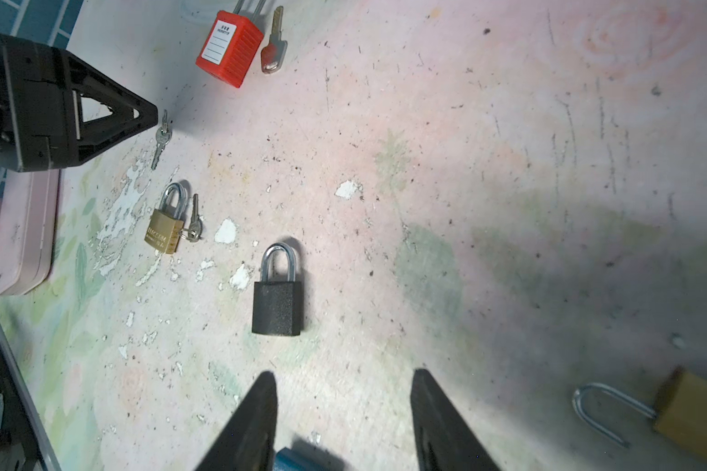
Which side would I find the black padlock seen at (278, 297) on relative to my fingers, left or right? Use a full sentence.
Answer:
To reach the black padlock seen at (278, 297), the hand has to go left.
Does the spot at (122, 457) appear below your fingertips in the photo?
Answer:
Yes.
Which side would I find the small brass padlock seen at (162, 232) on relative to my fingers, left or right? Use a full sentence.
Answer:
To reach the small brass padlock seen at (162, 232), the hand has to go left.
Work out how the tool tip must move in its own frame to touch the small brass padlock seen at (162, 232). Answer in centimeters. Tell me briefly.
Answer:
It's 14 centimeters left, 4 centimeters down and 15 centimeters forward.
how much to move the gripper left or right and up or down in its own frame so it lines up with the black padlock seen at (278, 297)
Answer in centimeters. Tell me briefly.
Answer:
Move 3 centimeters left and 3 centimeters down.
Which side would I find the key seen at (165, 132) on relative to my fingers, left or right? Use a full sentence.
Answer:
To reach the key seen at (165, 132), the hand has to go left.
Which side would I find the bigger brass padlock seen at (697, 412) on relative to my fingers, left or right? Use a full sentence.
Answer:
To reach the bigger brass padlock seen at (697, 412), the hand has to go right.
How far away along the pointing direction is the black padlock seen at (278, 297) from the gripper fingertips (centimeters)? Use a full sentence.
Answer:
The forward offset of the black padlock seen at (278, 297) from the gripper's fingertips along the gripper's axis is 8 centimeters.
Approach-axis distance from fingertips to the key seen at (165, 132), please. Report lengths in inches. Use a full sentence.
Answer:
The axial distance from the jaws to the key seen at (165, 132) is 9 inches.
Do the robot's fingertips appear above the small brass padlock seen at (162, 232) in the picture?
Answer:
No.
